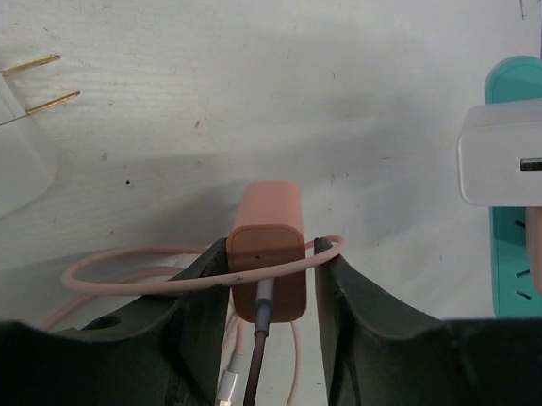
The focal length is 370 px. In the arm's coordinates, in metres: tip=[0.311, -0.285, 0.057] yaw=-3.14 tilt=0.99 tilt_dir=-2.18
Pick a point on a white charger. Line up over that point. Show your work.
White charger: pixel (524, 151)
Spot straight below the gripper: (213, 225)
Error right in the picture ≈ 0.054 m
Error up in the picture ≈ 0.038 m
Picture right, in the arm's axes = (cos(yaw), sin(yaw)) = (cos(-3.14), sin(-3.14)) = (-1.000, -0.002)
Picture up, in the arm's axes = (-sin(yaw), cos(yaw)) = (0.002, -1.000)
Move = error right × picture right + error up × picture up = 0.054 × (-1.000, -0.002) + 0.038 × (0.002, -1.000) = (-0.054, -0.038) m
Target = tip + move = (0.311, -0.285) + (-0.054, -0.038) = (0.257, -0.323) m
Distance to move = √((-0.054)² + (-0.038)²) = 0.066 m
Already lined up (within 0.02 m)? 0.066 ≥ 0.02, so no
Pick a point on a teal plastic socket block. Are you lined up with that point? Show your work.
Teal plastic socket block: pixel (521, 76)
Spot straight below the gripper: (213, 225)
Error right in the picture ≈ 0.103 m
Error up in the picture ≈ 0.073 m
Picture right, in the arm's axes = (cos(yaw), sin(yaw)) = (cos(-3.14), sin(-3.14)) = (-1.000, -0.002)
Picture up, in the arm's axes = (-sin(yaw), cos(yaw)) = (0.002, -1.000)
Move = error right × picture right + error up × picture up = 0.103 × (-1.000, -0.002) + 0.073 × (0.002, -1.000) = (-0.103, -0.073) m
Target = tip + move = (0.311, -0.285) + (-0.103, -0.073) = (0.208, -0.358) m
Distance to move = √((-0.103)² + (-0.073)²) = 0.126 m
Lined up (within 0.02 m)? 0.126 ≥ 0.02, so no
